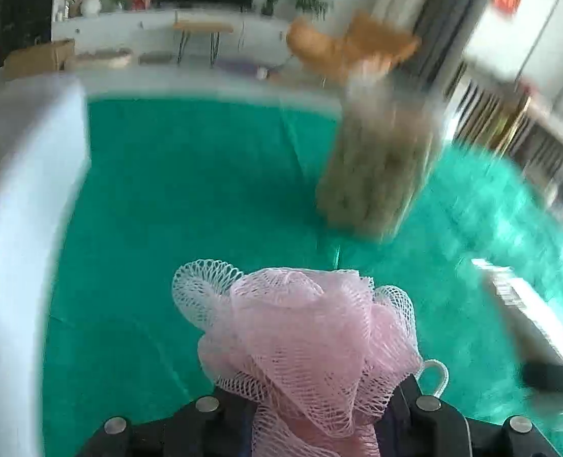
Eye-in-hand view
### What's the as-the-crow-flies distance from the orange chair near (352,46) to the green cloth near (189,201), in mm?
2098 mm

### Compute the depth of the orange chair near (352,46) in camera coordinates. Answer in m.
1.894 m

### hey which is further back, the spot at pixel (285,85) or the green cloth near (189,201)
The spot at pixel (285,85)

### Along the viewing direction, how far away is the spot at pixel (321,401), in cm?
7.6 cm

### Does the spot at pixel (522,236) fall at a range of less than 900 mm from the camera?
Yes

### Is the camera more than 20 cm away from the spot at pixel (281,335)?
No

